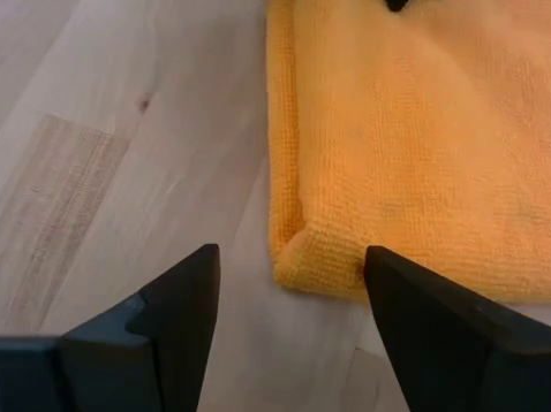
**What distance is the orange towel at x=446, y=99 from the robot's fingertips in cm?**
around 9.1 cm

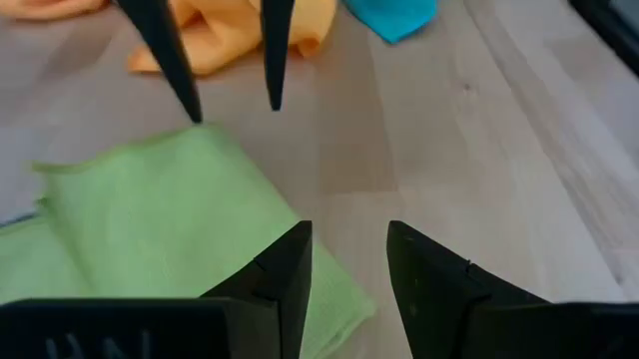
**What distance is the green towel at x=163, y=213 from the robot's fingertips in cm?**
around 11.6 cm

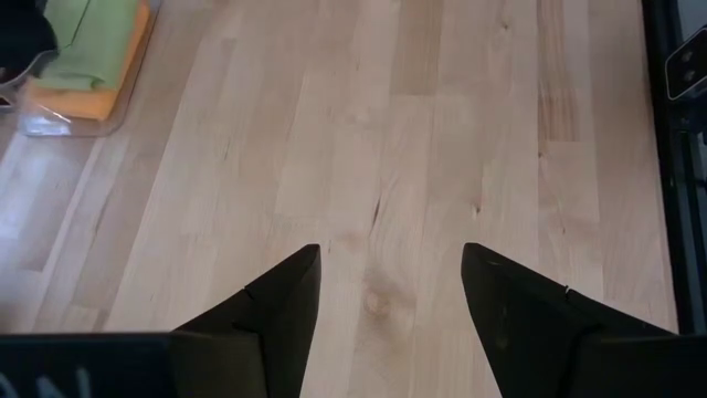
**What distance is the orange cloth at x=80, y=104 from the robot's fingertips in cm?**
around 43.6 cm

